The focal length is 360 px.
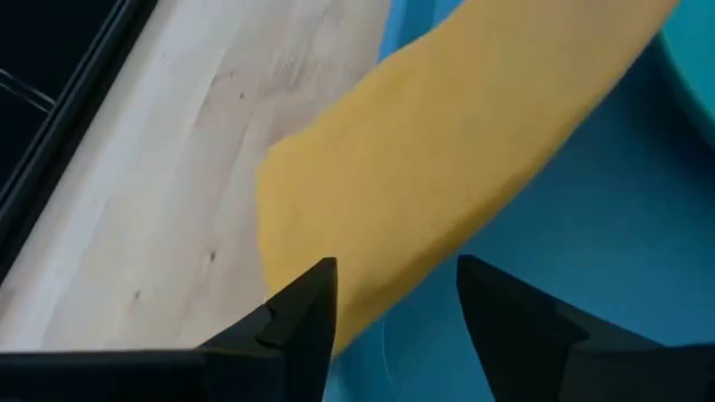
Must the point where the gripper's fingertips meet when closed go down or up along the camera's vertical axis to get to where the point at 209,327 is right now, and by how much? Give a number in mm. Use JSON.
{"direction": "down", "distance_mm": 42}

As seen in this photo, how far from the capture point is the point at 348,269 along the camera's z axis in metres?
0.131

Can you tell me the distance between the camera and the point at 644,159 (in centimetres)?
14.4

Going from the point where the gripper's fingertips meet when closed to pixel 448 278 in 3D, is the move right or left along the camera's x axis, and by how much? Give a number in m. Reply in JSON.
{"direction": "right", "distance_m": 0.027}

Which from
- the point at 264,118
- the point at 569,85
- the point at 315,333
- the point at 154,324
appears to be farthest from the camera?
the point at 264,118

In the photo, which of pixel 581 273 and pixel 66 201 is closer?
pixel 581 273

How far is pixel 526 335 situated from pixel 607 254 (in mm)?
90

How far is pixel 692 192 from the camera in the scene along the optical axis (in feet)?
0.440

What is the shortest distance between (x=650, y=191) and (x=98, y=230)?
0.985ft

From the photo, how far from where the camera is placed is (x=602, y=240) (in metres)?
0.137

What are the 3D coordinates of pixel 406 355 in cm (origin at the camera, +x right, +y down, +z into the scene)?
(1.8, 6.0, 14.2)

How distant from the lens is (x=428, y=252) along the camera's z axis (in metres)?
0.120

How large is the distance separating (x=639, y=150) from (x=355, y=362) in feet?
0.467

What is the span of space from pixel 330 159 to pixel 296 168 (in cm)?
2.0

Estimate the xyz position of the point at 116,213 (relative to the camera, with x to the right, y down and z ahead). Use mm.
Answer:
(-160, 6, 235)

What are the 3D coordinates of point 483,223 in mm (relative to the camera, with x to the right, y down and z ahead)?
(40, 6, 119)

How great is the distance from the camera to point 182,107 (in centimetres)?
26.1

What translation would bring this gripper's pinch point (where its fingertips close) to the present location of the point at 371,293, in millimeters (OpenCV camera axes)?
(-6, 11, 15)

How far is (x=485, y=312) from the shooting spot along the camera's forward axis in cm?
8.6

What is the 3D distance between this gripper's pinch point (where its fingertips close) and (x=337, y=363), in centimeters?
4.7

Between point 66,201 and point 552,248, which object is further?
point 66,201

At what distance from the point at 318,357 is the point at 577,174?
131 millimetres

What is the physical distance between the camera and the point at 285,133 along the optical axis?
21.8 cm

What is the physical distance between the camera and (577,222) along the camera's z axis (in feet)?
0.468

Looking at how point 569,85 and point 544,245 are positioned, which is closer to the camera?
point 569,85

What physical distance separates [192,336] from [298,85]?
15.8 centimetres

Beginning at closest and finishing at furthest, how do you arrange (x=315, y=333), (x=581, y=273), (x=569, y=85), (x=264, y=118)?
(x=315, y=333) → (x=569, y=85) → (x=581, y=273) → (x=264, y=118)
